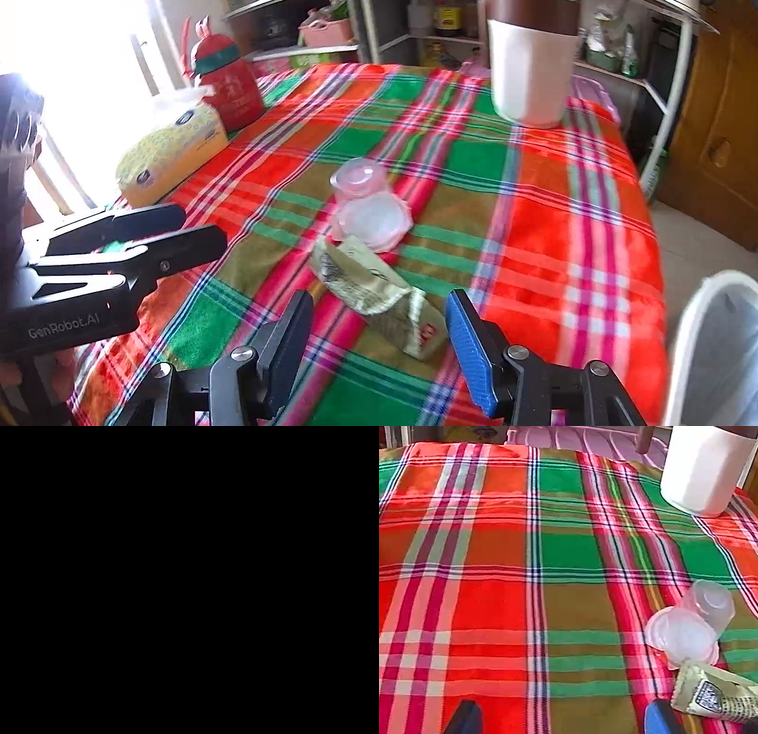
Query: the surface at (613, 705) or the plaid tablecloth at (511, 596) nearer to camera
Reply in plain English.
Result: The surface at (613, 705) is closer to the camera.
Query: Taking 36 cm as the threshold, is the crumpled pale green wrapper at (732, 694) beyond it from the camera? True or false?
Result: false
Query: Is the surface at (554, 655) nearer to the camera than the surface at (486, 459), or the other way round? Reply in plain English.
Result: Closer: the surface at (554, 655)
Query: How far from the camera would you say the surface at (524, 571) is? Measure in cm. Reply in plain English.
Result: Approximately 22.6 cm.
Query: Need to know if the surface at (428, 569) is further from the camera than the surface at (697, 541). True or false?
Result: false
